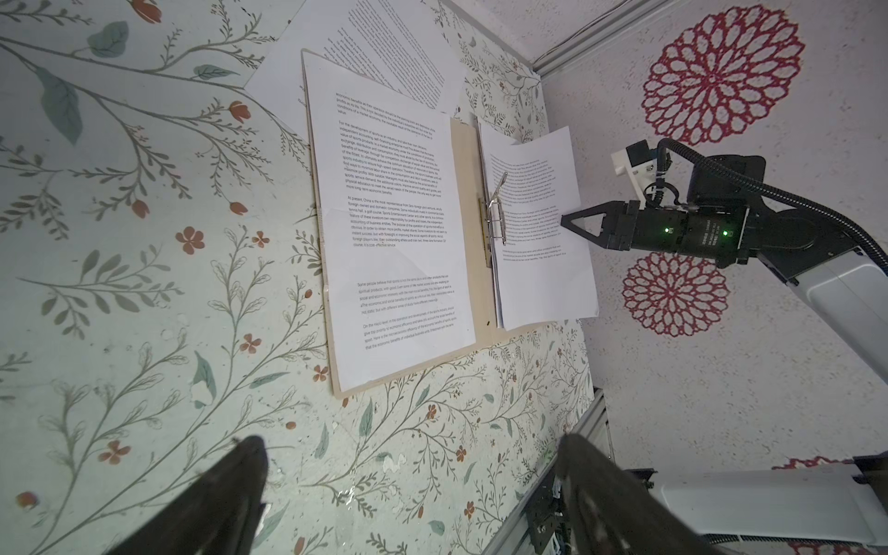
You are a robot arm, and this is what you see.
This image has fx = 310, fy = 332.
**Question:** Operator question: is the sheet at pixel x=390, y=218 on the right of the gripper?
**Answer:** no

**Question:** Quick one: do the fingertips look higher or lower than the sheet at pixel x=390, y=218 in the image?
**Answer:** lower

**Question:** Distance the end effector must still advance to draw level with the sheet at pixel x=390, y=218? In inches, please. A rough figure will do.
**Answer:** 11 inches

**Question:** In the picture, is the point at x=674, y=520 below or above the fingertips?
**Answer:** below

